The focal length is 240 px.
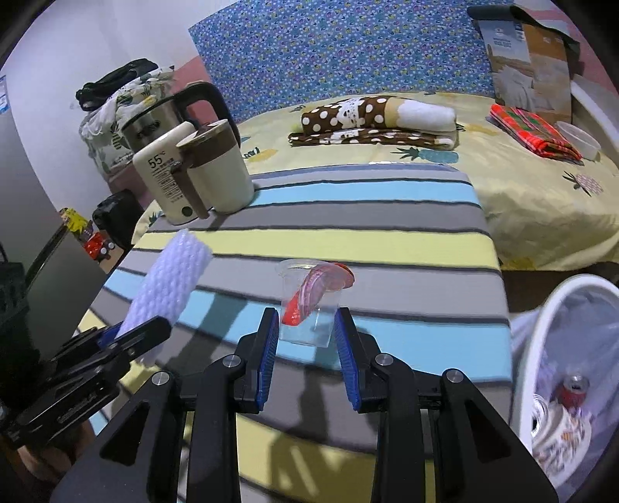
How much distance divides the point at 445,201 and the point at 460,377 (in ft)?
0.80

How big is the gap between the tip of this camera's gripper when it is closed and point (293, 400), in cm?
6.9

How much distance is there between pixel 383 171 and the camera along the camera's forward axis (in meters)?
0.33

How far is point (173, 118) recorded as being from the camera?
0.982 feet

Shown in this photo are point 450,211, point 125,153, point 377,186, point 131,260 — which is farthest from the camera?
point 125,153

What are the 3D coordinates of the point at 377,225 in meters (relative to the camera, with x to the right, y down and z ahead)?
(0.082, -0.034, 0.249)

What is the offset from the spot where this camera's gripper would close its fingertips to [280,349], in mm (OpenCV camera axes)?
(-19, 38, 51)

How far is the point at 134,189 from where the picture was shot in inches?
38.84

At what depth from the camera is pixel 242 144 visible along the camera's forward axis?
92.4 centimetres

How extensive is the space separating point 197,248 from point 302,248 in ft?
0.38

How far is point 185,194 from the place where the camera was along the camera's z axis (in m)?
0.29

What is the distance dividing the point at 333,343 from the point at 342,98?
1263 millimetres

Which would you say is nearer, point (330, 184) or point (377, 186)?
point (377, 186)

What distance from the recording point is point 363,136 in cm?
59.6

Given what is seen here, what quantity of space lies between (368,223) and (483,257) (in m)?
0.13

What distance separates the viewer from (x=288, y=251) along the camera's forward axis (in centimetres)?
26.1

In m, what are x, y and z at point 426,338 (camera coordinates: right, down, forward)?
(0.092, 0.060, 0.151)

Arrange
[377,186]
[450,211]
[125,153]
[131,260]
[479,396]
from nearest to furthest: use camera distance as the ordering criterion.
[479,396], [450,211], [377,186], [131,260], [125,153]

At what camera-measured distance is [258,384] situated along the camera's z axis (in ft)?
0.23

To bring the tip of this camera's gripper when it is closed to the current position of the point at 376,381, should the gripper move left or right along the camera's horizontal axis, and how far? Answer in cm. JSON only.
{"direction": "right", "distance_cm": 2.4}

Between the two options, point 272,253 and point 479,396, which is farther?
point 272,253

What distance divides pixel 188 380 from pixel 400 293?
0.17 m

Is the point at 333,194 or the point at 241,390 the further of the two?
the point at 333,194

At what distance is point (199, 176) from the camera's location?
0.29 metres

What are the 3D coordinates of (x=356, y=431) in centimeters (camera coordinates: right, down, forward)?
(3.5, 11.4, 12.1)

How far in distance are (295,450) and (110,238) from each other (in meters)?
1.31

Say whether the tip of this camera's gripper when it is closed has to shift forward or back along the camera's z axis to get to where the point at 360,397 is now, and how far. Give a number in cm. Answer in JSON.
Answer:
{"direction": "back", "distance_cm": 6.4}
